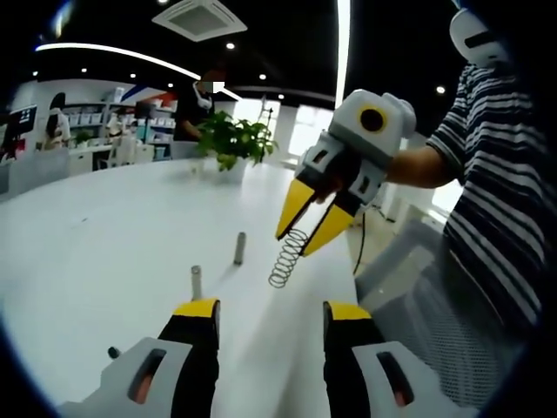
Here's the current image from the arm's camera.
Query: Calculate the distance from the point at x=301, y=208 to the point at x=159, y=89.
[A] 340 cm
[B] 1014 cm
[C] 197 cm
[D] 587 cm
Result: D
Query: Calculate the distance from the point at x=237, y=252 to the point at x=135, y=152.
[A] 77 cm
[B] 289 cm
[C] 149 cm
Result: B
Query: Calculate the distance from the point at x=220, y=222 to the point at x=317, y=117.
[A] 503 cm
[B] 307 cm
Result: A
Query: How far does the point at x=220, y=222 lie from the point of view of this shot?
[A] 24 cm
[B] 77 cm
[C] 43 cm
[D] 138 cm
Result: C
